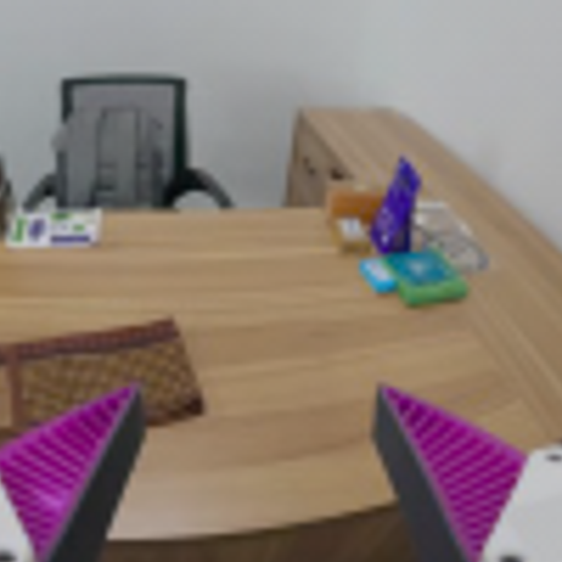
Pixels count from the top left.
depth from camera for the brown folded towel at [70, 373]
Use cm. Round it. Return JSON.

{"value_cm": 64}

The point at [255, 502] — depth? Use cm. Round it. Return JSON.

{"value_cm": 55}

Depth to the point at [92, 300], please. Use cm. Round it. Return JSON.

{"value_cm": 80}

Need depth of the point at [98, 368] from the camera. Use cm. Round it. Return JSON.

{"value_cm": 66}

For the point at [491, 160] and the point at [205, 160], whose distance to the camera is larger? Return JSON.

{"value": "point at [205, 160]"}

Find the distance between the point at [362, 126] and the camera. Use cm. Round it. Return JSON.

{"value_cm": 170}

What's the spatial distance between the brown folded towel at [70, 373] and the point at [92, 300]? Use cm. Round it. Return JSON.

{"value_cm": 19}

Work out how far the point at [300, 413] is from the camera's viewpoint. Use cm. Round it. Return JSON.

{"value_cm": 68}

